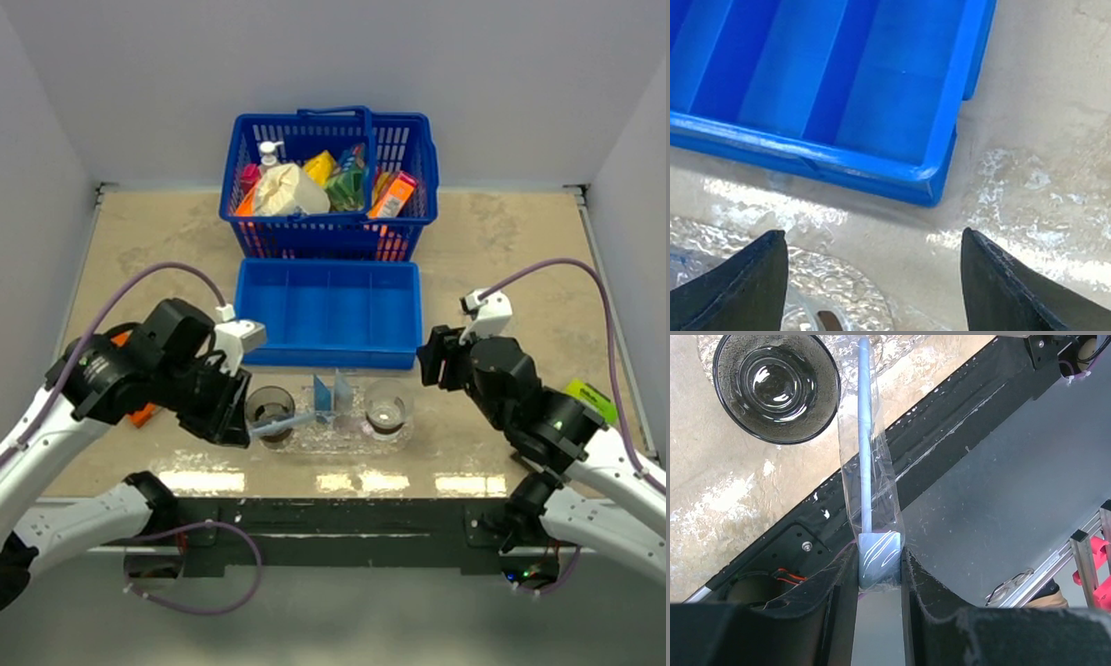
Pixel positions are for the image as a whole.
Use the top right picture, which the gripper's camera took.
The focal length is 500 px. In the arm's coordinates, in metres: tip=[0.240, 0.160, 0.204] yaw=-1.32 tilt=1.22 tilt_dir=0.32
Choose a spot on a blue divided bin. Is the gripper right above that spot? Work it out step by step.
Blue divided bin: at (766, 23)
Spot straight below the gripper: (933, 301)
Error right in the picture ≈ -0.121 m
Error up in the picture ≈ 0.216 m
Picture right, in the arm's axes = (cos(yaw), sin(yaw)) = (cos(-1.32), sin(-1.32)) = (0.248, -0.969)
Picture up, in the arm's axes = (-sin(yaw), cos(yaw)) = (0.969, 0.248)
Move = error right * picture right + error up * picture up = -0.121 * (0.248, -0.969) + 0.216 * (0.969, 0.248) = (0.179, 0.171) m
Goal = tip + move = (0.240, 0.160) + (0.179, 0.171) = (0.419, 0.331) m
Distance to move = sqrt(0.179^2 + 0.171^2) = 0.248 m
Lined up (within 0.02 m)? 0.248 >= 0.02, so no
